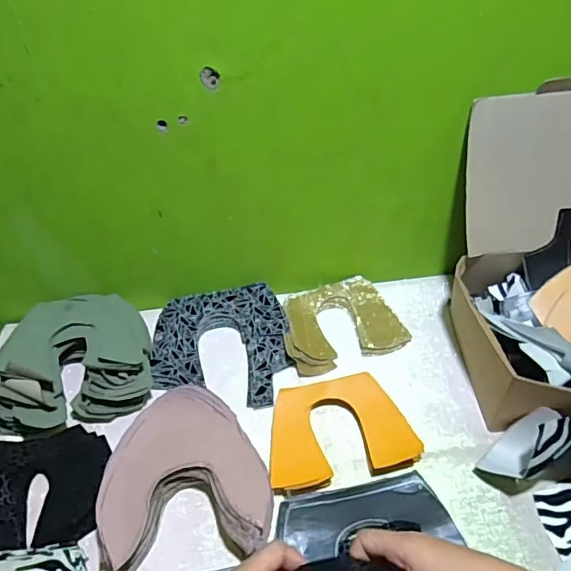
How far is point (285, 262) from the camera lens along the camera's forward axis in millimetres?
744

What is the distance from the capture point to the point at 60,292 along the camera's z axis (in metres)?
0.724

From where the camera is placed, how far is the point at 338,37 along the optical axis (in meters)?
0.528

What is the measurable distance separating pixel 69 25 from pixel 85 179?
6.86 inches

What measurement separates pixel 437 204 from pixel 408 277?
0.130 metres

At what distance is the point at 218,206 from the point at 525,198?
1.252 feet

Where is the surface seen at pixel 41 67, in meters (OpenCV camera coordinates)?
(-0.244, -0.219, 0.516)

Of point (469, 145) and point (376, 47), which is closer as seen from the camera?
point (376, 47)

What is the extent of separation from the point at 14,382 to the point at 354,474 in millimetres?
406

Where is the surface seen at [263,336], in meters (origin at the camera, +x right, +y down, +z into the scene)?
(-0.030, 0.069, 0.700)

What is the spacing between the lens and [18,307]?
75.0 cm

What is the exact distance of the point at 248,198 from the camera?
65.1cm

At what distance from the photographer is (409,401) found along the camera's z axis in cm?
64.1

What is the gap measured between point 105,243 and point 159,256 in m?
0.072

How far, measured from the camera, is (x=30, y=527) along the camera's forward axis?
55.7 cm

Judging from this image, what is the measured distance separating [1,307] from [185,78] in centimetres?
44.8

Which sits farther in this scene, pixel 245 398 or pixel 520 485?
pixel 245 398

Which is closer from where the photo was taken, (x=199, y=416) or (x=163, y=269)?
(x=199, y=416)

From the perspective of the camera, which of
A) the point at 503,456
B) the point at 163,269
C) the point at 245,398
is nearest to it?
the point at 503,456

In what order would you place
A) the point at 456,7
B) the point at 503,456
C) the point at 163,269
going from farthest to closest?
1. the point at 163,269
2. the point at 503,456
3. the point at 456,7

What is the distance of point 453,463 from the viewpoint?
0.579 m

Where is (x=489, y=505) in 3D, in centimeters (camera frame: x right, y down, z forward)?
(21.7, 23.3, 54.6)

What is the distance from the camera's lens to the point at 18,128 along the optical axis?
560 mm
